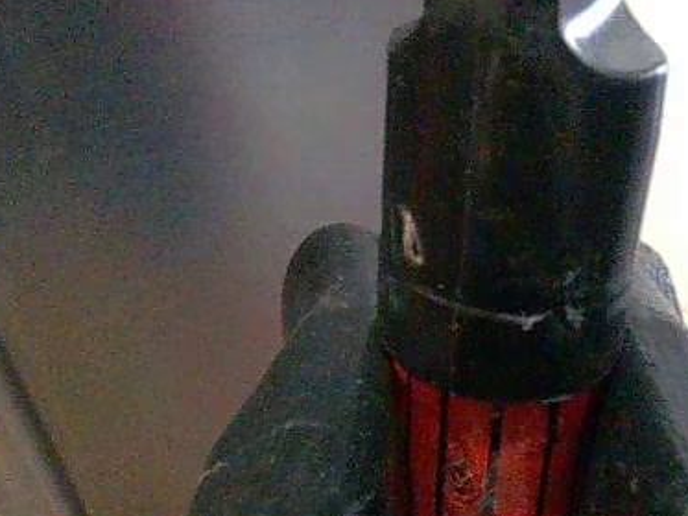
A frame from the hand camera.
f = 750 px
1. Taking 0.1 m as the threshold, is the spot at x=585, y=376 beyond it from the camera?
no
2. Has the spot at x=626, y=376 got more than 0.1 m of space between it and the camera?
no
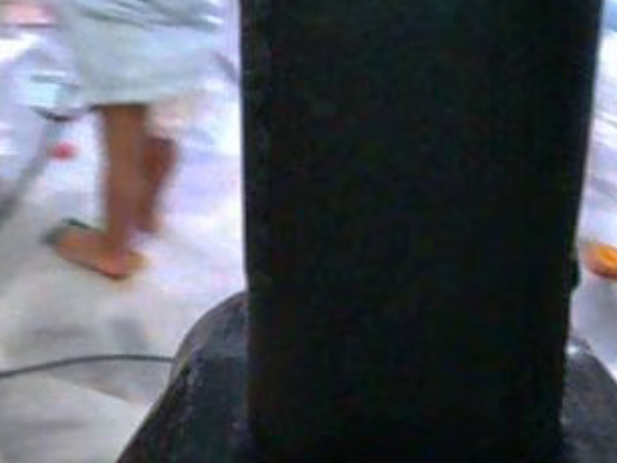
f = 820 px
3. Taking 0.1 m as the threshold, is the spot at x=150, y=439 beyond it from the camera?
no
4. Has the spot at x=85, y=383 got more than 0.47 m of space between it and the camera?
yes
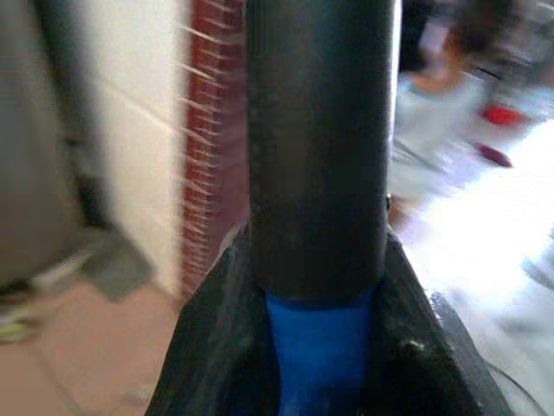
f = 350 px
5. Taking 1 m as the threshold, is the spot at x=164, y=187 beyond it from the camera?
no
6. Has the spot at x=475, y=22 got more than 0.7 m of space between it and the camera?
yes
